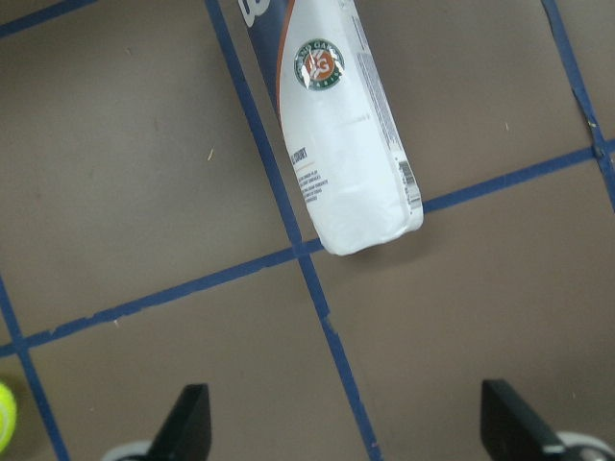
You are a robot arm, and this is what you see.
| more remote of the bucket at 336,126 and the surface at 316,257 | The surface at 316,257 |
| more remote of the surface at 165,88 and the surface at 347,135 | The surface at 165,88 |
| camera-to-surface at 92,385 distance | 38.6 centimetres |
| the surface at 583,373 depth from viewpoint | 36.2 centimetres |
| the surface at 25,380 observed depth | 38.8 centimetres |
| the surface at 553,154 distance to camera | 35.6 centimetres |
